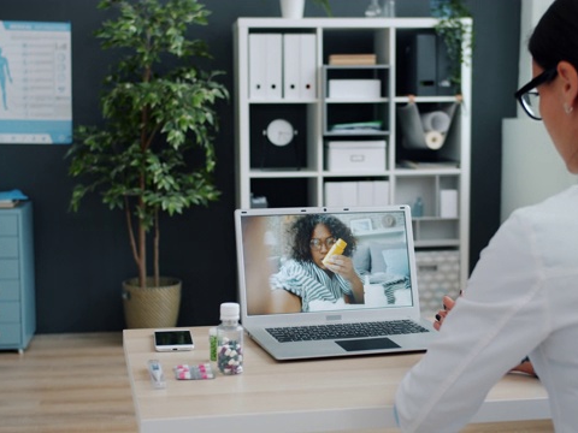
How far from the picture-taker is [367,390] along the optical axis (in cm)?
185

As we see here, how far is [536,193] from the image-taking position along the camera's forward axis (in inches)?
201

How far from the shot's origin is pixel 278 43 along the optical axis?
4880mm

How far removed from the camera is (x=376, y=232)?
7.95 feet

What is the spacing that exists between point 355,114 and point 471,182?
2.61ft

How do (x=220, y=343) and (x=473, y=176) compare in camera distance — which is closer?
(x=220, y=343)

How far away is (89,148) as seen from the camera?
5116mm

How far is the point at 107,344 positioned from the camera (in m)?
5.11

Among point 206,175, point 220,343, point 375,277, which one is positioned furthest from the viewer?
point 206,175

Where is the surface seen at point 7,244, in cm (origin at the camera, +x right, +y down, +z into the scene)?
(-142, 14, 486)

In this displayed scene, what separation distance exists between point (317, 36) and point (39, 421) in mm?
2328

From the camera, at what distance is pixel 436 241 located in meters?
5.15

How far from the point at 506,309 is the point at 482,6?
444cm

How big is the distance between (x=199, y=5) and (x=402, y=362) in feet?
10.1

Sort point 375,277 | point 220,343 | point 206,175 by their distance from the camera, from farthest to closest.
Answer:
point 206,175, point 375,277, point 220,343

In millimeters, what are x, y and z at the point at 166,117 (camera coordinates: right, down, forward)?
(-595, -484, 4671)

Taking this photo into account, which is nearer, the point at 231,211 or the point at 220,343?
the point at 220,343

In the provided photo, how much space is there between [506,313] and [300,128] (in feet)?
13.5

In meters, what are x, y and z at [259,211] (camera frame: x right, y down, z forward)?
(-0.07, -0.01, 2.39)

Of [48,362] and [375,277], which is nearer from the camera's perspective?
[375,277]

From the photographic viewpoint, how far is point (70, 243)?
5.30 metres

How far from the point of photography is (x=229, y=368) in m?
1.98

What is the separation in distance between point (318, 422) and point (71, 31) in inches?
154
